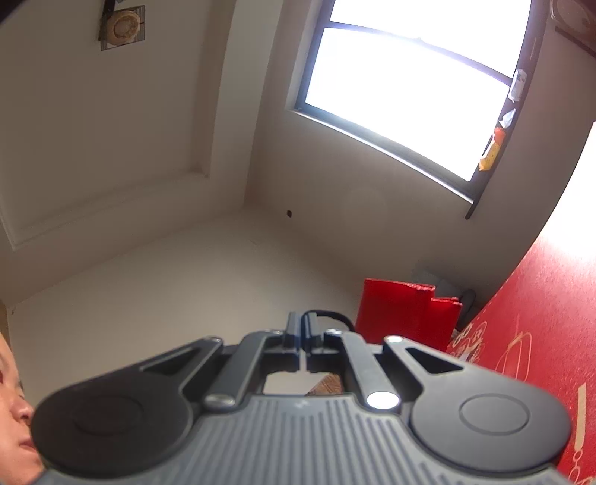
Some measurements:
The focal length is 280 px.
**Find the depth of the spot at pixel x=229, y=178. Measure in cm. A rough figure will do. Spell it out.**
Two hundred six centimetres

**Range to the spot at pixel x=448, y=199 (cm)? A rough figure will do. Spell it out.**
One hundred thirty-three centimetres

**Now find how far the spot at pixel x=235, y=235 is from the spot at pixel x=229, y=178. Measure in cm. A rough figure will do. Spell it out.**
Forty-six centimetres

**If you stretched a string from the spot at pixel x=448, y=199 straight to the spot at pixel x=173, y=176, how long would it be (cm)? A rough figure will do. Spell it out.**
One hundred seventy-eight centimetres

**Tell me how far into the scene the spot at pixel x=253, y=71 sits, measured from the camera. Measure in cm. A rough figure will do. Spell it out.**
One hundred sixty centimetres

